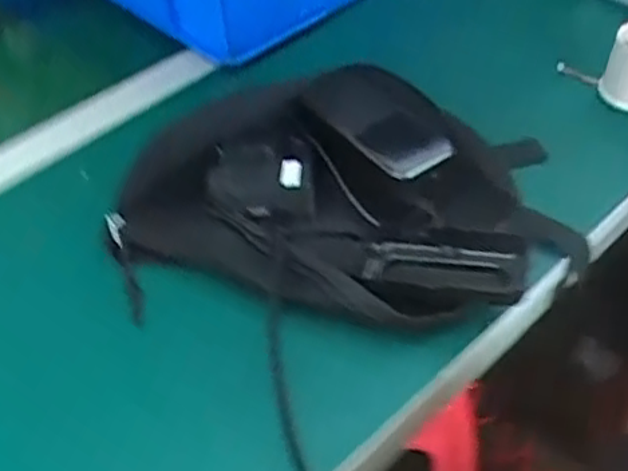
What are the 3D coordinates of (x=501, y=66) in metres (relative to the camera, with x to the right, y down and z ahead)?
(0.190, -0.171, 0.792)

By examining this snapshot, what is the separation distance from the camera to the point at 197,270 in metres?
0.523

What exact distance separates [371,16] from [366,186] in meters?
0.430

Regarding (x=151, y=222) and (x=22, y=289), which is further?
(x=22, y=289)

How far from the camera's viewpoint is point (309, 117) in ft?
1.870

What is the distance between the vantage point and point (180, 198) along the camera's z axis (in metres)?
0.534

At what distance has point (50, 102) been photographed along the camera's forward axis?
1.209 metres

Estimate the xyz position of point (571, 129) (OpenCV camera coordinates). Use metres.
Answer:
(0.224, -0.093, 0.683)

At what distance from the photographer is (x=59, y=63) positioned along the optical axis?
1.152 metres

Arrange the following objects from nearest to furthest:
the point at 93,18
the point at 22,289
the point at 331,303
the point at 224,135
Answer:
the point at 331,303 → the point at 224,135 → the point at 22,289 → the point at 93,18

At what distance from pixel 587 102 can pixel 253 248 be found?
0.320m

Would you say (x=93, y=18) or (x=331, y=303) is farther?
(x=93, y=18)

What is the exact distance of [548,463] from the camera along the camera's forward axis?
1.078 meters

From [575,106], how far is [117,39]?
2.068 feet

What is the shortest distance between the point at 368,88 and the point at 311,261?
0.468 ft

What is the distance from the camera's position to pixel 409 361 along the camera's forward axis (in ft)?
1.649

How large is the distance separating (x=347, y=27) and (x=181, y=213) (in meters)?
0.488

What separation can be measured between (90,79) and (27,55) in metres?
0.110

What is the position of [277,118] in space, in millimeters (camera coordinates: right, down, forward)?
(-26, -85, 566)

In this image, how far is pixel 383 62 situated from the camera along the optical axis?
3.475ft

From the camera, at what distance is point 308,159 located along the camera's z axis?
0.565m

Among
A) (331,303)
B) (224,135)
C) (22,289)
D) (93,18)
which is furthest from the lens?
(93,18)
